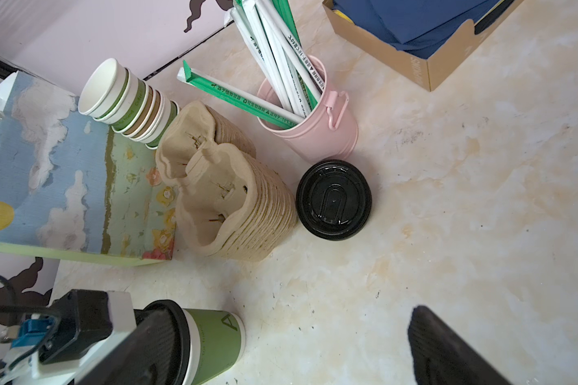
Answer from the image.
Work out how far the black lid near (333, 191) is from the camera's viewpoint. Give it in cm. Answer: Approximately 34.2cm.
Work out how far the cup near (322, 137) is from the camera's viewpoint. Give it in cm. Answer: Approximately 31.9cm.
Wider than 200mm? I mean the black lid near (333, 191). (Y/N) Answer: N
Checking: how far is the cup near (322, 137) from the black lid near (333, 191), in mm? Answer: ~68mm
